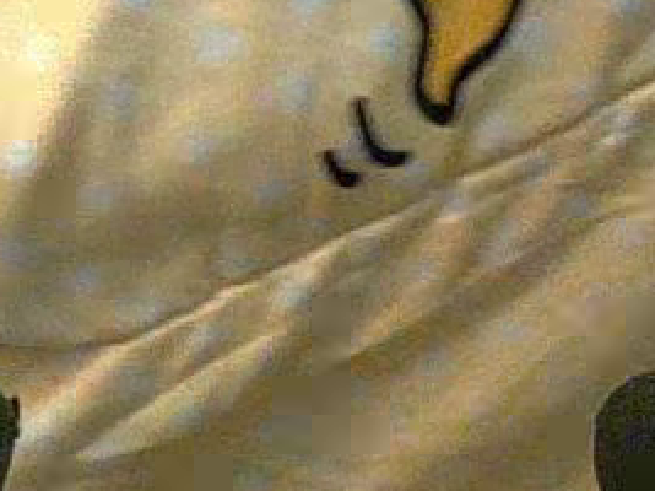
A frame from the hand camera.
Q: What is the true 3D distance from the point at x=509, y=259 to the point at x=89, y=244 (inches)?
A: 5.4
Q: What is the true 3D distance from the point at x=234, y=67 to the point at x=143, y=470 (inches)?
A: 5.3
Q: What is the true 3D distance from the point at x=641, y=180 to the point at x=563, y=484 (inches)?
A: 5.1
